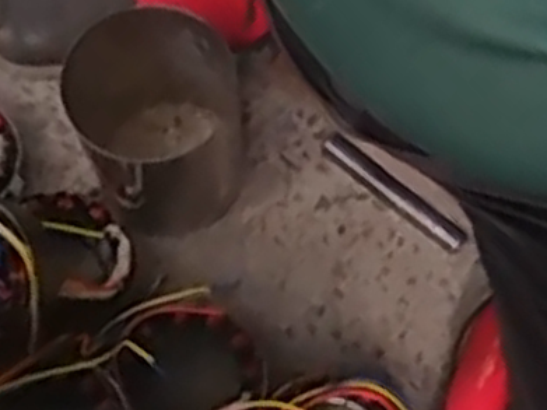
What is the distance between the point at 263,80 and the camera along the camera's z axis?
87.1 cm

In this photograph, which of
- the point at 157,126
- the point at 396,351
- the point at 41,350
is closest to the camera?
the point at 41,350

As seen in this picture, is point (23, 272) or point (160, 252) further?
point (160, 252)

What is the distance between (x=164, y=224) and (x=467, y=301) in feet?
0.844

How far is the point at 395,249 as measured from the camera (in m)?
0.823

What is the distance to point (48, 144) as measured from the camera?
2.862ft

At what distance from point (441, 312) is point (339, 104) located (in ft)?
1.164

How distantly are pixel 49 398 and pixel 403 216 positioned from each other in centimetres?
31.6

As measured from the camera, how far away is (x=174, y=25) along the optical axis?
2.417 ft

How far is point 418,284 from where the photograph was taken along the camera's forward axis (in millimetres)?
811

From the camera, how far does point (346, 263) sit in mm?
821

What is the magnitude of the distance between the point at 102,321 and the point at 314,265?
17.6cm

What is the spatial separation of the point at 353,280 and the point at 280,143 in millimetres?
135

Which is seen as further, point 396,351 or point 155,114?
point 155,114

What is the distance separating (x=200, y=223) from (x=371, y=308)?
6.22 inches

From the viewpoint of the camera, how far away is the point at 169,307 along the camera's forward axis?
76.2cm

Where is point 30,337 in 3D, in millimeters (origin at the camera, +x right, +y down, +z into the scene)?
(-166, 91, 703)

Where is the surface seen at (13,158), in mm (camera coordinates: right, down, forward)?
(-208, -37, 822)

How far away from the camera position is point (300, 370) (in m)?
0.790

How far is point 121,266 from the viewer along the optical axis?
77.6 centimetres

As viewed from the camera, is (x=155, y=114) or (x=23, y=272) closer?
(x=23, y=272)

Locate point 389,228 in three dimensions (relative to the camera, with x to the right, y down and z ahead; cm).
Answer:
(9.7, 2.0, 83.0)

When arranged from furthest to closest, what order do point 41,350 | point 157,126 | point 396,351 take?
point 157,126 > point 396,351 > point 41,350
